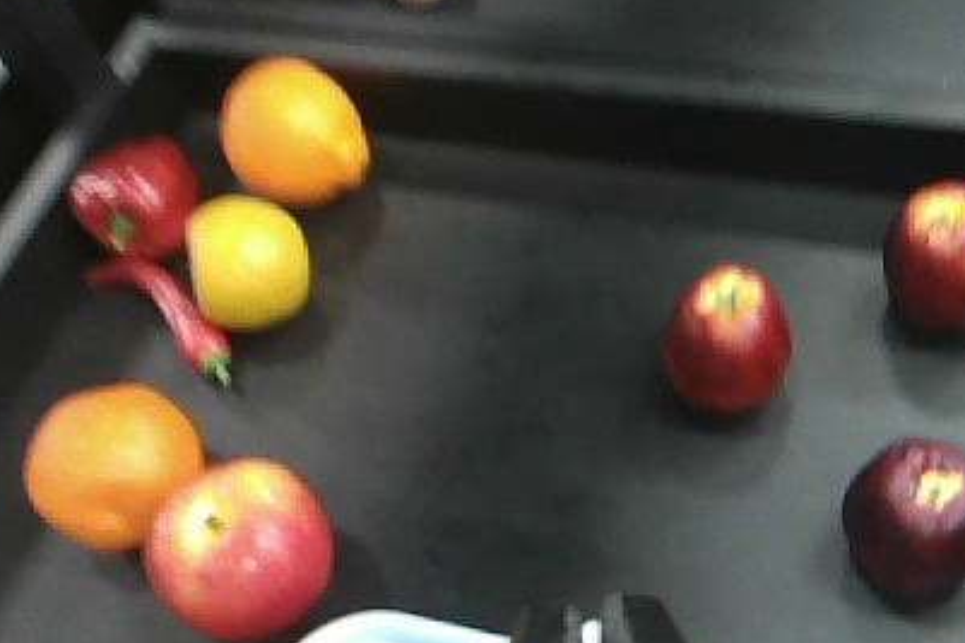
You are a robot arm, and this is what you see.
1. Hey, how wide's the glossy red apple at column 239, row 545 in centimeters?
9.3 cm.
2. the dark red apple at column 730, row 333 how wide
[centimeters]
7.0 cm.
3. How far away does the glossy red apple at column 239, row 545 sit from the point where this was shot in centimeters?
62.7 cm.
4. What depth would a depth sensor at the camera report for the dark red apple at column 730, row 333 in centimeters?
65.8 cm.
